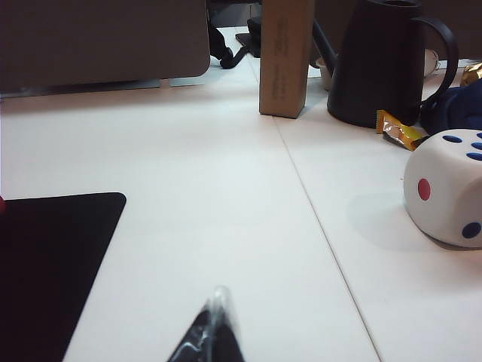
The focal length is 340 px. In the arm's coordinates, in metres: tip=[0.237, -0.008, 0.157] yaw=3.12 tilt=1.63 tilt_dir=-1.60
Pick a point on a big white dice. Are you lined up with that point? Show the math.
Big white dice: pixel (447, 185)
Spot straight below the gripper: below the image
Gap right in the image: about 0.167 m
Gap up in the image: about 0.181 m
Image right, in the arm's axes = (cos(yaw), sin(yaw)) = (cos(3.12), sin(3.12)) = (-1.000, 0.022)
Image up, in the arm's axes = (-sin(yaw), cos(yaw)) = (-0.022, -1.000)
Move = gap right * image right + gap up * image up = 0.167 * (-1.000, 0.022) + 0.181 * (-0.022, -1.000) = (-0.171, -0.177) m
Goal = tip + move = (0.237, -0.008) + (-0.171, -0.177) = (0.066, -0.185) m
Length of the move = sqrt((-0.171)^2 + (-0.177)^2) = 0.246 m
Lined up (within 0.02 m)? 0.246 >= 0.02, so no
